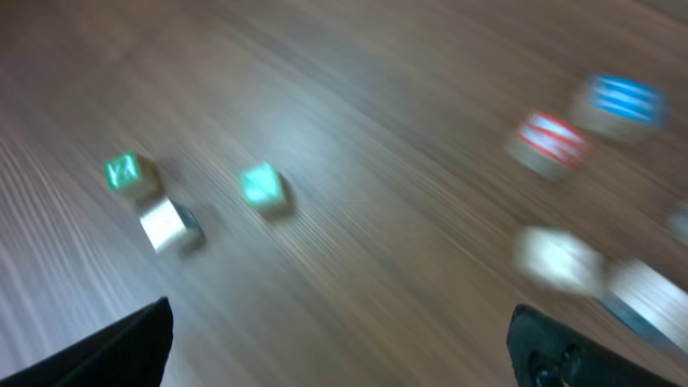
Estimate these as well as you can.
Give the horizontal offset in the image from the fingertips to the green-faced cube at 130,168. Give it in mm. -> Left by 185 millimeters.
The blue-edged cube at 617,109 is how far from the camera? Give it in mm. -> 258 millimeters.
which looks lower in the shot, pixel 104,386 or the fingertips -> Pixel 104,386.
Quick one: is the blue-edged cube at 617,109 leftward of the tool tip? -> No.
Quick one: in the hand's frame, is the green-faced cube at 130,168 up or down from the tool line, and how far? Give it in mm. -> Down by 35 millimeters.
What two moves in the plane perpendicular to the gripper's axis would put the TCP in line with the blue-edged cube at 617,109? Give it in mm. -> Right by 206 millimeters, up by 21 millimeters.
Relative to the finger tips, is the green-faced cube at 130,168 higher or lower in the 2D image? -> Higher.
